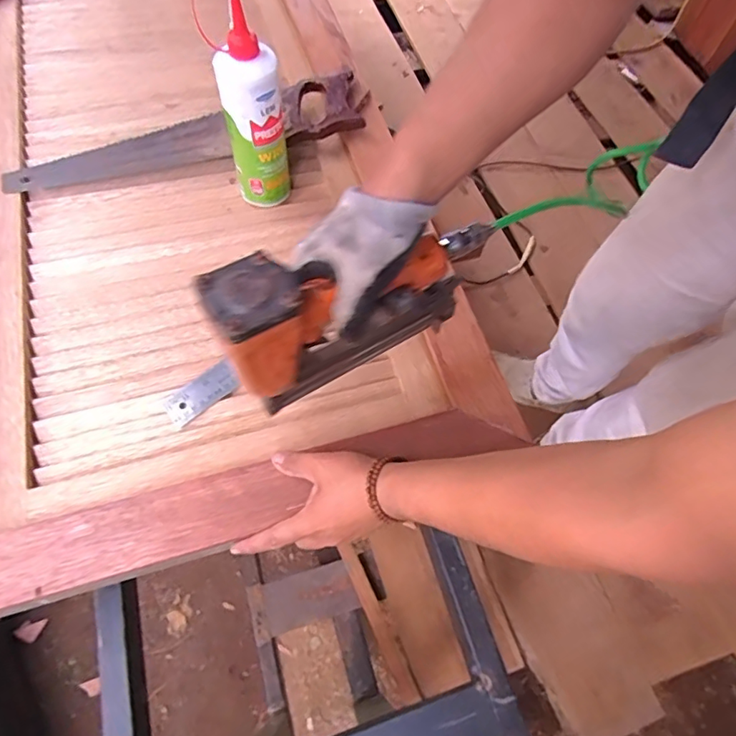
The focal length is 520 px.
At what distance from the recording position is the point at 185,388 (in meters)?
0.56

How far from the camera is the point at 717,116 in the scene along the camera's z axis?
15.71 inches

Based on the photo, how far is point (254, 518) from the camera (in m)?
0.49

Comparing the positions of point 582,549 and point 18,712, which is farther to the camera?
point 18,712

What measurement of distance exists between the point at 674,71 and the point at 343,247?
5.745 feet

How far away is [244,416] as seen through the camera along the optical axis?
557mm

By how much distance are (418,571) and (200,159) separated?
77.4 cm

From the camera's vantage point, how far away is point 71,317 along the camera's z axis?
59.5 centimetres

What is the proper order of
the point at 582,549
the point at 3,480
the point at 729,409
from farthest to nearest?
1. the point at 3,480
2. the point at 582,549
3. the point at 729,409

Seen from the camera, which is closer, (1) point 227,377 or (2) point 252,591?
(1) point 227,377

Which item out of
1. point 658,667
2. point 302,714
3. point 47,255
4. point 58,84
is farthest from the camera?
point 302,714

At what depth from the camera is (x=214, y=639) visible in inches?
59.94

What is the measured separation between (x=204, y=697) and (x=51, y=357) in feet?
4.17

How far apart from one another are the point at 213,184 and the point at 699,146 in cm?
55.8

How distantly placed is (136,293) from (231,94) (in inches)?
9.77

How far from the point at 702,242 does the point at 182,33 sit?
828 mm

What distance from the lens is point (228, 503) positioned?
48.9 cm

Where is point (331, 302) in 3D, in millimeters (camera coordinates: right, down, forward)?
(-27, -48, 377)

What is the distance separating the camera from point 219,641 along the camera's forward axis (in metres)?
1.52

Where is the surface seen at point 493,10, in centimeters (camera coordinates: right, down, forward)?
(8.5, -24.3, 35.0)

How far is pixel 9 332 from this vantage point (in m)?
0.56

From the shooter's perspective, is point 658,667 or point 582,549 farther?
point 658,667

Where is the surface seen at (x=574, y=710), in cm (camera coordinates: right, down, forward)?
(34.3, 56.8, 86.7)
